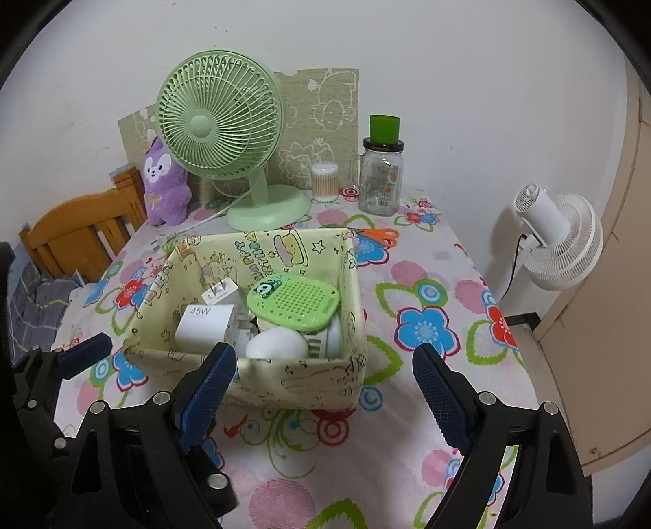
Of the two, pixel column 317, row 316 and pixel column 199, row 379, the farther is pixel column 317, row 316.
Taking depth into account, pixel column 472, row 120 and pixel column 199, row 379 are 67.1 centimetres apart.
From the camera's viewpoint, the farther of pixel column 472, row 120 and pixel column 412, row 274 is pixel column 472, row 120.
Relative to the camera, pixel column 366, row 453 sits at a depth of 18.0 centimetres.
